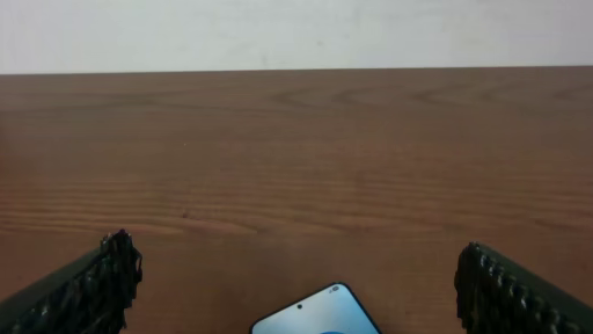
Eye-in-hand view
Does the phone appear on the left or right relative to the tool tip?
right

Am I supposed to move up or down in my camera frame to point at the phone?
down

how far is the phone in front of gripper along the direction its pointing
9.7 centimetres

